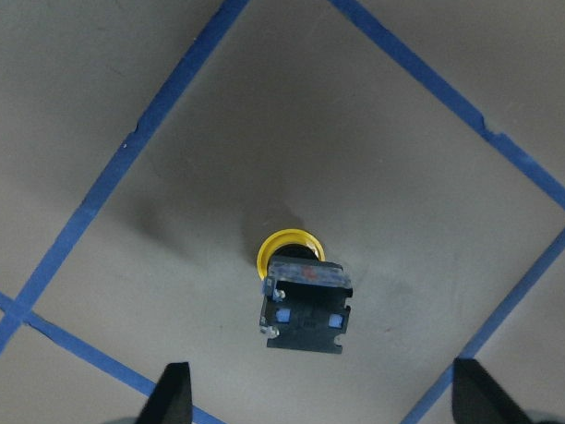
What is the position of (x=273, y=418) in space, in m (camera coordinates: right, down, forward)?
(-0.005, 0.126, 0.259)

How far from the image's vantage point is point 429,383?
26.3 centimetres

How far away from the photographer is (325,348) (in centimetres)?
19.4

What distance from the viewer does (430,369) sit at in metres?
0.261

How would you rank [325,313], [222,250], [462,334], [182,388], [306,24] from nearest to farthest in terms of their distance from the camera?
[182,388] → [325,313] → [306,24] → [222,250] → [462,334]

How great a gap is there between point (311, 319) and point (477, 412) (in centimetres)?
7.8

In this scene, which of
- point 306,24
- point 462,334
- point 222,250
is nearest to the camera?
point 306,24

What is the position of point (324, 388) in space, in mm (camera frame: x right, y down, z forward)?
(25, 107, 258)

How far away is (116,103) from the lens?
0.216 m

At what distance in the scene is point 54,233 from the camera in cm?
22.6

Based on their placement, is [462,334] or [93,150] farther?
[462,334]

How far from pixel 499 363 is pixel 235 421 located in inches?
6.58

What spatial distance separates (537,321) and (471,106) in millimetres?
139

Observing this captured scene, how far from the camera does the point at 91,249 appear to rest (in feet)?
0.753

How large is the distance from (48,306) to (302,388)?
15.2 cm

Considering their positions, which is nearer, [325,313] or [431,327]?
[325,313]

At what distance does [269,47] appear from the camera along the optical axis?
0.216m

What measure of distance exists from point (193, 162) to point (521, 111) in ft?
0.591

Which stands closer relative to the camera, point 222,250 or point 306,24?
point 306,24

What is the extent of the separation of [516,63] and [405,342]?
16.9cm

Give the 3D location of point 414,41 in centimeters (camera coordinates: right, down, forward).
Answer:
(6.8, -8.9, 22.1)

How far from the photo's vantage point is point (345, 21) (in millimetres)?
216

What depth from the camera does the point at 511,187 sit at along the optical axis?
241mm
